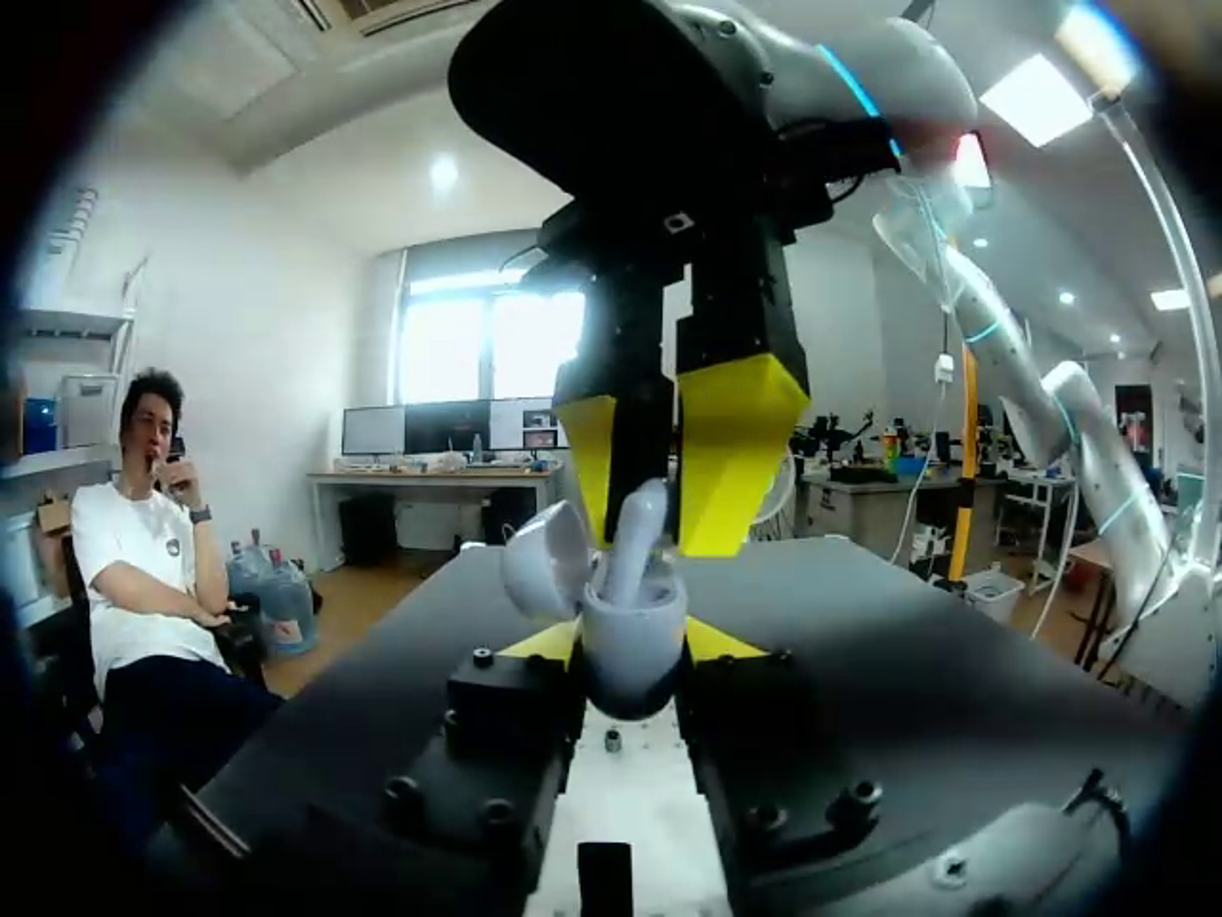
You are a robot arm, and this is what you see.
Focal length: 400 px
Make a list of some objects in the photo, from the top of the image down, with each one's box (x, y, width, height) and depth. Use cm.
1. computer monitor: [487, 397, 82, 54]; 244.7 cm
2. computer monitor: [403, 401, 88, 54]; 241.5 cm
3. computer monitor: [342, 405, 63, 50]; 238.1 cm
4. yellow container: [882, 428, 17, 46]; 154.4 cm
5. white desk: [307, 468, 251, 101]; 226.3 cm

